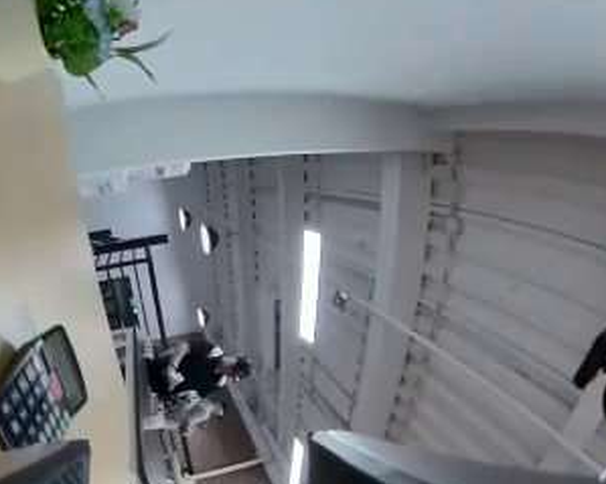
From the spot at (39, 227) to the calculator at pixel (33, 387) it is 0.9 ft.
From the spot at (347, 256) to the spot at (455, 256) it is 4.0 ft.
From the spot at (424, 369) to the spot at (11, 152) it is 10.0 ft.
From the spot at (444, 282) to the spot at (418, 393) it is 3.6 ft.
